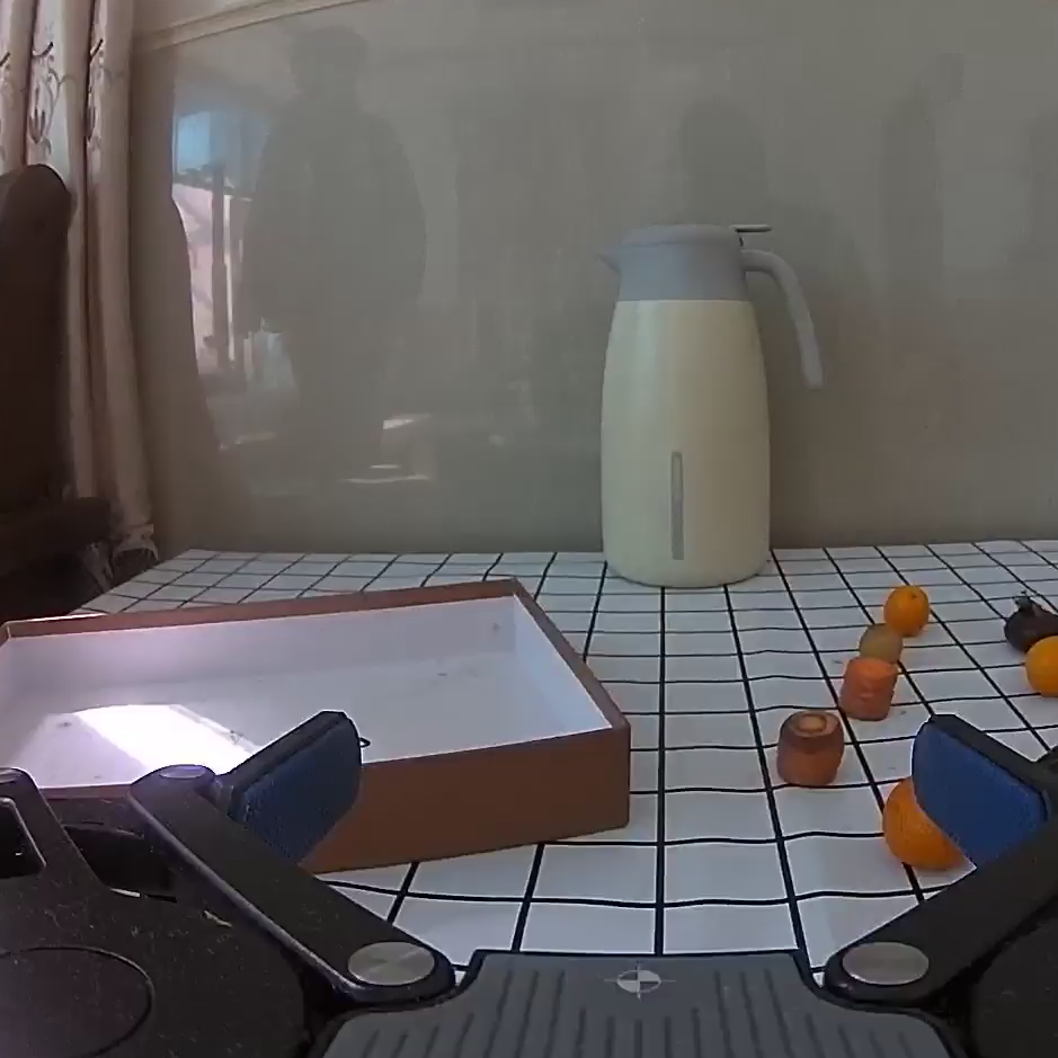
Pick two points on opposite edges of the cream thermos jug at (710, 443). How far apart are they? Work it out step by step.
Actual span ≈ 27.4 cm
Endpoints: (707, 587), (716, 225)
Apparent span = √((716 - 707)² + (587 - 225)²) = 362 px
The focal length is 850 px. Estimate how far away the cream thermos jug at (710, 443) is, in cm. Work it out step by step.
Depth = focal length · actual span / apparent span = 850 · 27.4 / 362 = 64.3 cm
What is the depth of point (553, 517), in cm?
78.1
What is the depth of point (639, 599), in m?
0.622
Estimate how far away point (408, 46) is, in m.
0.694
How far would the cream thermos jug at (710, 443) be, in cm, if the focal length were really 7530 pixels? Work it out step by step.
Depth = focal length · actual span / apparent span = 7530 · 27.4 / 362 = 570.0 cm
